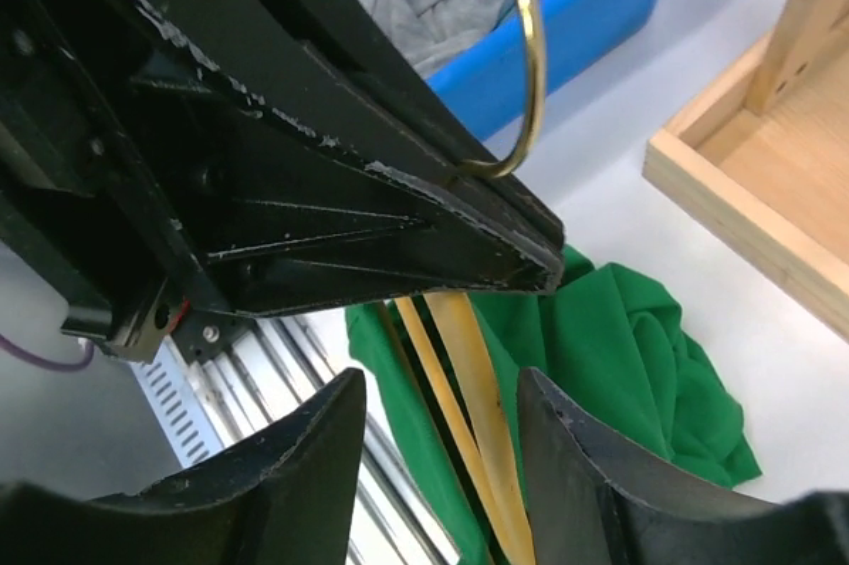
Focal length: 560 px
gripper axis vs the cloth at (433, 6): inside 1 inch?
No
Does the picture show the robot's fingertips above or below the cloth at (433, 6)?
Below
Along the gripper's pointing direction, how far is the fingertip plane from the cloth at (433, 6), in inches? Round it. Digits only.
16
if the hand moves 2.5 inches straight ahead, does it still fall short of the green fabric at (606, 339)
Yes
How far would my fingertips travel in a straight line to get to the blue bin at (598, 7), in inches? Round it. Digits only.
14
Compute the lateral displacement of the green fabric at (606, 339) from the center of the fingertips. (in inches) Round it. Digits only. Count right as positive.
+4
